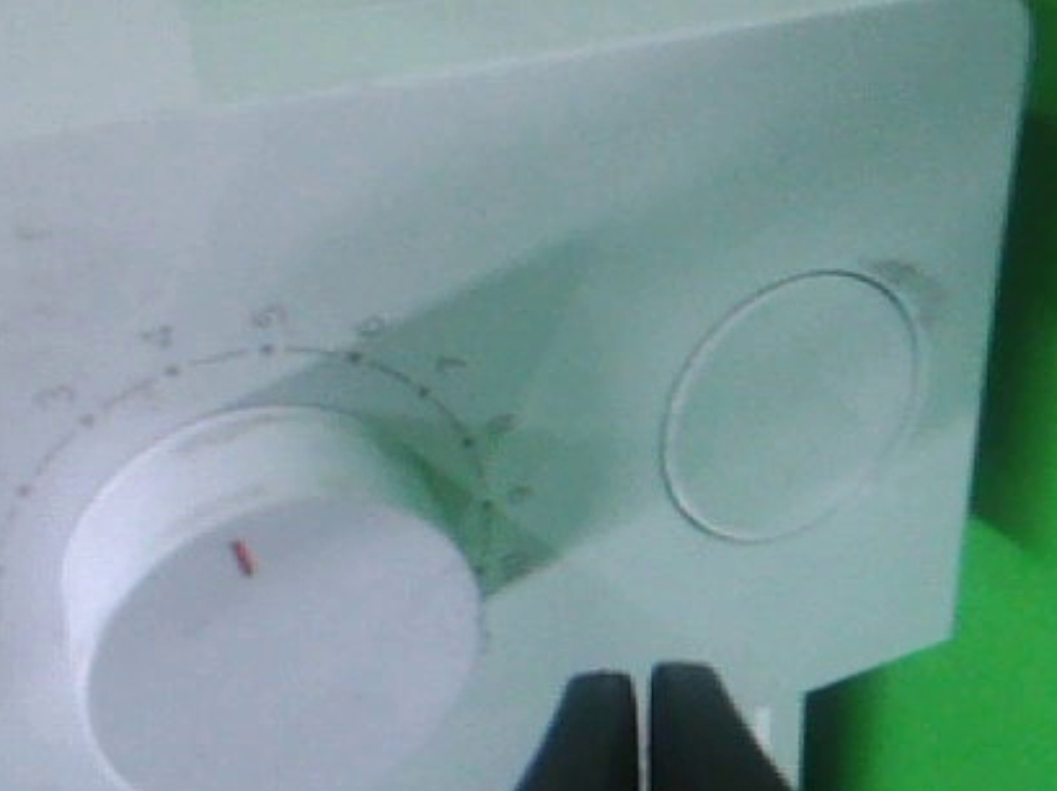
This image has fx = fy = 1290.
For a two-finger grasp, how wide is the numbered dial near [267, 611], in inches?
1.3 inches
Where along the depth axis is the numbered dial near [267, 611], counting from the camera, in inches?
4.5 inches
